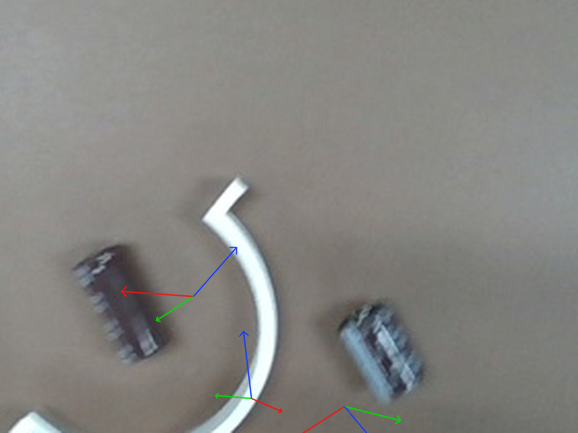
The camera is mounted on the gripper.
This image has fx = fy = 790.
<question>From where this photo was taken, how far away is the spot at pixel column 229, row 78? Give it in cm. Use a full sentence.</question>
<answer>The spot at pixel column 229, row 78 sits 43.3 cm from the camera.</answer>
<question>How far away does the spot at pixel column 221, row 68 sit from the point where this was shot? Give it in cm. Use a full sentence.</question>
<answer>From the viewpoint of this photo, the spot at pixel column 221, row 68 is 43.2 cm away.</answer>
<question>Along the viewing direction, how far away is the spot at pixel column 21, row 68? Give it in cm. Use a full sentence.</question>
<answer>The distance from the camera to the spot at pixel column 21, row 68 is 42.1 cm.</answer>
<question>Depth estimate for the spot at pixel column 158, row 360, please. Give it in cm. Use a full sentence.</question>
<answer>From the lens, the spot at pixel column 158, row 360 is about 44.1 cm away.</answer>
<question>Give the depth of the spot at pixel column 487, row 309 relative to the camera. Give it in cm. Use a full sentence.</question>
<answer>The range from the camera to the spot at pixel column 487, row 309 is 45.7 cm.</answer>
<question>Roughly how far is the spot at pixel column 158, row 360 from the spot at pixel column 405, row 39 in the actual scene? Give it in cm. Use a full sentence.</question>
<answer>The distance from the spot at pixel column 158, row 360 to the spot at pixel column 405, row 39 is 22.1 cm.</answer>
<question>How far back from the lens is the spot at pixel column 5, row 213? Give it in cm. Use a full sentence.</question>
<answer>The distance from the camera to the spot at pixel column 5, row 213 is 42.6 cm.</answer>
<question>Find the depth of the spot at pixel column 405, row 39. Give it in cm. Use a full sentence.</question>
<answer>The distance between the lens and the spot at pixel column 405, row 39 is 44.1 cm.</answer>
